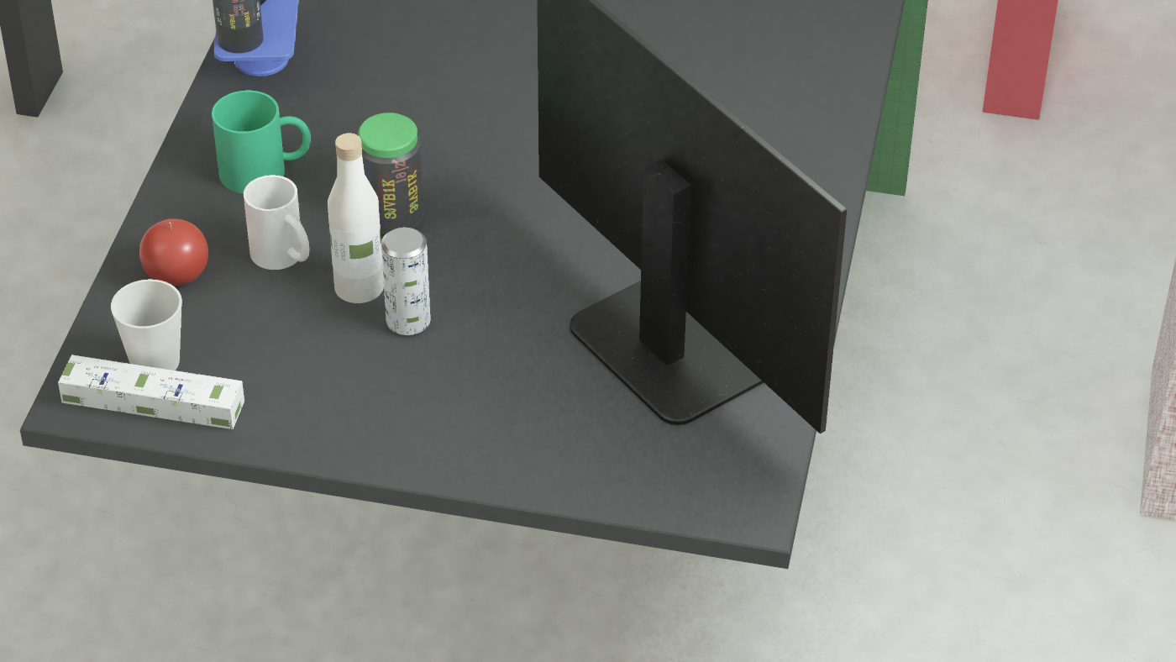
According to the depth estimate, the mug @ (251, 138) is 335 centimetres from the camera.
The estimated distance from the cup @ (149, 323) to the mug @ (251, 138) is 30 centimetres.
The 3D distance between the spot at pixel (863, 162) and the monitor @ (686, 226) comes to 49 centimetres.
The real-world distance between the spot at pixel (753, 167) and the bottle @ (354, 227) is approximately 55 centimetres.
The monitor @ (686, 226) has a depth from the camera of 305 centimetres.
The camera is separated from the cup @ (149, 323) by 320 centimetres.
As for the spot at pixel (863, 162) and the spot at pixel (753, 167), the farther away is the spot at pixel (863, 162).
